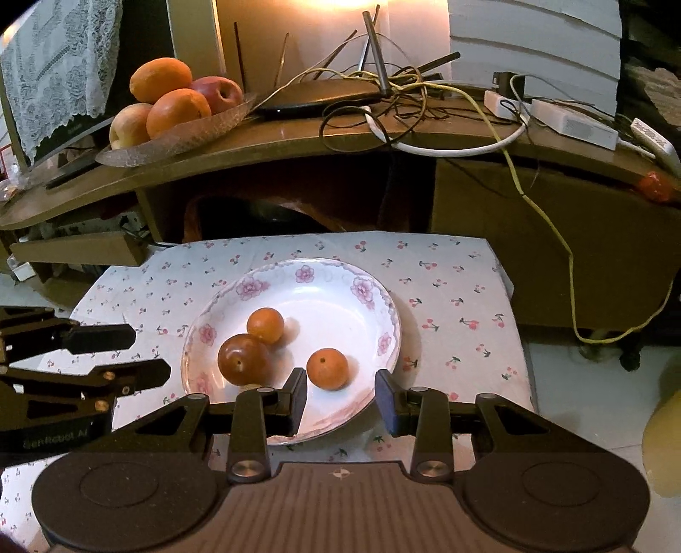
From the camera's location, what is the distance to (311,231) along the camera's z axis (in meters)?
0.455

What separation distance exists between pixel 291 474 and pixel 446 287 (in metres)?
0.274

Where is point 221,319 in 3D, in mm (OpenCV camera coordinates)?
(-115, 19, 282)

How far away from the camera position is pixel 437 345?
25.6cm

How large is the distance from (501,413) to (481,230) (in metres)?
0.314

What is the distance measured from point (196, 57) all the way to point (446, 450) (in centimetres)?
62.5

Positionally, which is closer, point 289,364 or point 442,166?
point 289,364

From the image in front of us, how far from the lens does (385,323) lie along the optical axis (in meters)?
0.247

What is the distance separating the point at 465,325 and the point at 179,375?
0.268m

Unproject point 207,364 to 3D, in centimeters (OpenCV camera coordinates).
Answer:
(-11.7, 5.6, 25.0)

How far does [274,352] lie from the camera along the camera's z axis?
0.265 metres

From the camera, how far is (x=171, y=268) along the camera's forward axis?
0.386 m

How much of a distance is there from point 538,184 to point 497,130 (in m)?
0.080

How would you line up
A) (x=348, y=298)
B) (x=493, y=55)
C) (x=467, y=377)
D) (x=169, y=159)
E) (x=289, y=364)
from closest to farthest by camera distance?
(x=467, y=377), (x=289, y=364), (x=348, y=298), (x=169, y=159), (x=493, y=55)

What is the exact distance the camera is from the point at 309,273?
0.304 metres

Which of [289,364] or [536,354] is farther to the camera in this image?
[536,354]

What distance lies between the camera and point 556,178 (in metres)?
0.274

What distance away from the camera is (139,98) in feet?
0.985

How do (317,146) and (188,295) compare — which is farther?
(188,295)

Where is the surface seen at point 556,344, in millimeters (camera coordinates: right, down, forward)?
(438, 93, 540)

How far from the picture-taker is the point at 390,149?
29.0 cm

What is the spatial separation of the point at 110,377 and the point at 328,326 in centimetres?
18.5

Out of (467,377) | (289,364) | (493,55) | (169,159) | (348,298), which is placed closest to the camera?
(467,377)
